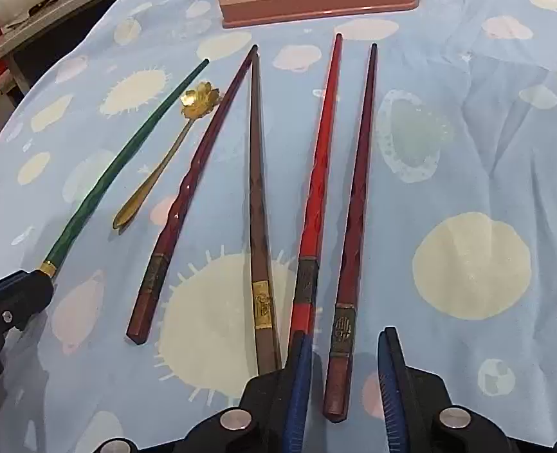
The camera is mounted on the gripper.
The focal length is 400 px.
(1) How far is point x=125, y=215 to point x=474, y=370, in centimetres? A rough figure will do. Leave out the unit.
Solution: 18
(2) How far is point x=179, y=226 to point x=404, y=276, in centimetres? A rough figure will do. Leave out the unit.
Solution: 11
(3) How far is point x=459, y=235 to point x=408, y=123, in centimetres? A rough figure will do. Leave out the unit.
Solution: 8
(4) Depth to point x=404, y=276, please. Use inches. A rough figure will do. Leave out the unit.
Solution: 6
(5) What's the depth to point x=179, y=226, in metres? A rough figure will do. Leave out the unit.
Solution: 0.19
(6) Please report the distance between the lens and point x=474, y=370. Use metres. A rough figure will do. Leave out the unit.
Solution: 0.11
